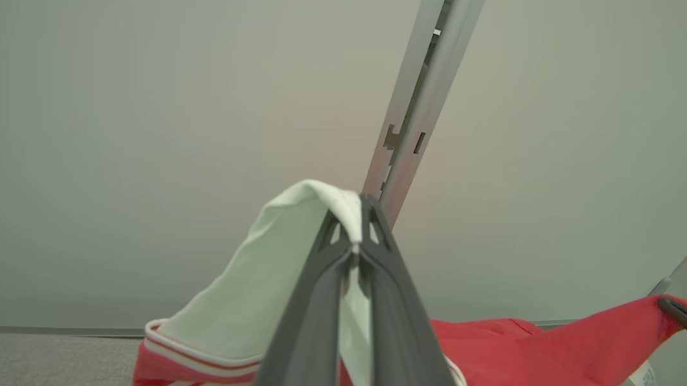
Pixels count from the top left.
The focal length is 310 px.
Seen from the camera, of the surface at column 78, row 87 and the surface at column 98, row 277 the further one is the surface at column 98, row 277.
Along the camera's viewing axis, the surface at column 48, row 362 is 19.9cm out.
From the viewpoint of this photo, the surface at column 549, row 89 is 46.8cm away.
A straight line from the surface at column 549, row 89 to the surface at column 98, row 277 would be 73.9cm long.
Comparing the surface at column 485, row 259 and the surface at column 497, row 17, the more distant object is the surface at column 485, row 259.
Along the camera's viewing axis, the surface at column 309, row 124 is 41.5cm out.
